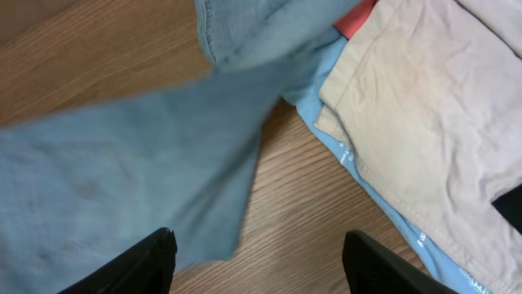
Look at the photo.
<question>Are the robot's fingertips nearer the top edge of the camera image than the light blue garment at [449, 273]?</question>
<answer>Yes.</answer>
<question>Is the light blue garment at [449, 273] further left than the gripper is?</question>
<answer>no</answer>
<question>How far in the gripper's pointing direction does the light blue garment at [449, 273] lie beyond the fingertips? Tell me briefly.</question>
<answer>0.127 metres or so.</answer>
